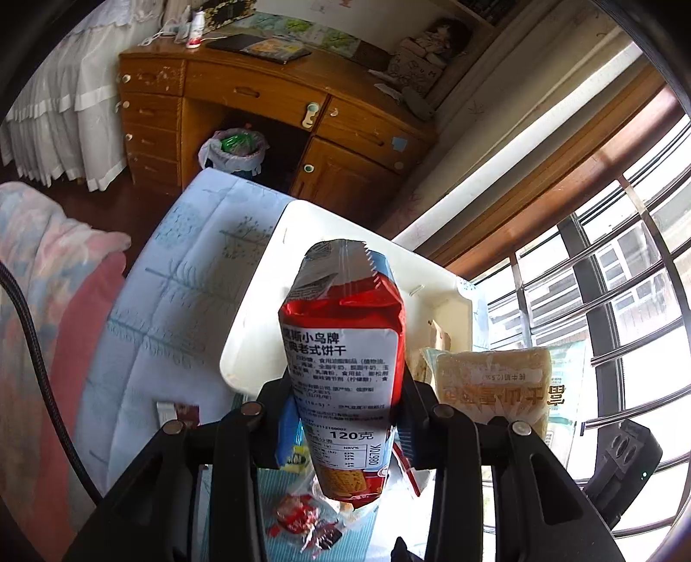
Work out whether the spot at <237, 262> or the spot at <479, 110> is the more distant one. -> The spot at <479, 110>
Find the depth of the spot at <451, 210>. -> About 0.635 metres
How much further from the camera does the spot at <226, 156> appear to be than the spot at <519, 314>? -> About 0.414 metres
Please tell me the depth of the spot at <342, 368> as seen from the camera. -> About 0.078 metres
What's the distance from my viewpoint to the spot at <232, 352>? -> About 0.232 metres
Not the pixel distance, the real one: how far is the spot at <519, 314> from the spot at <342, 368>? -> About 0.623 metres
